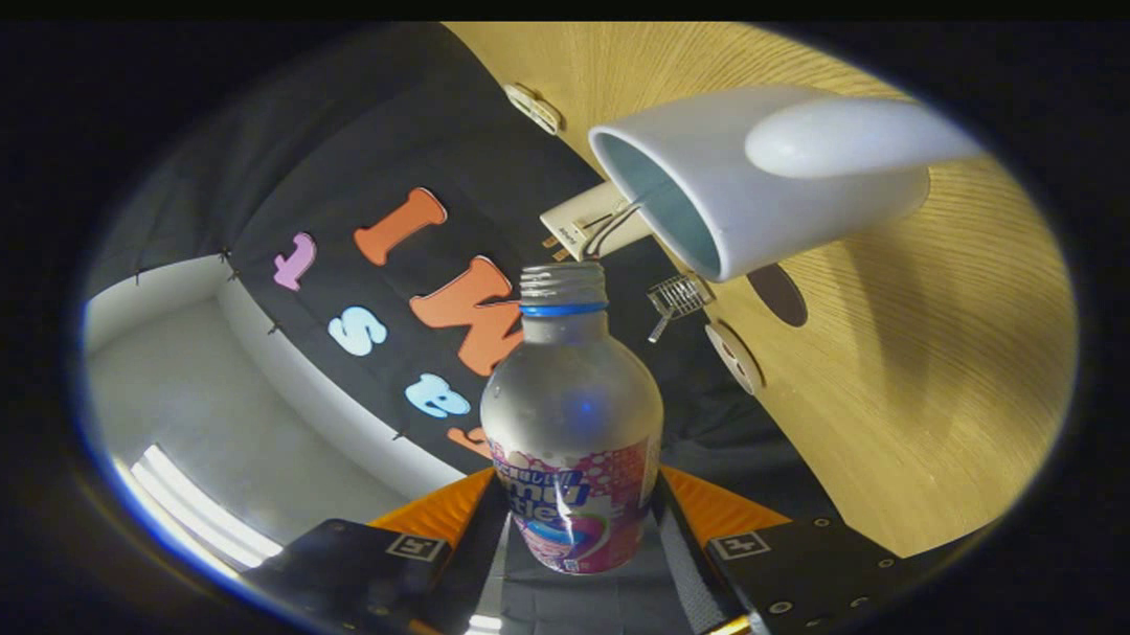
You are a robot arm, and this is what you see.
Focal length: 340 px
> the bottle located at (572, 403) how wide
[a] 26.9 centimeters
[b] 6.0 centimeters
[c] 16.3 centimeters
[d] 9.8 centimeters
b
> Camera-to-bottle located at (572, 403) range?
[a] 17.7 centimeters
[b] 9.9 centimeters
b
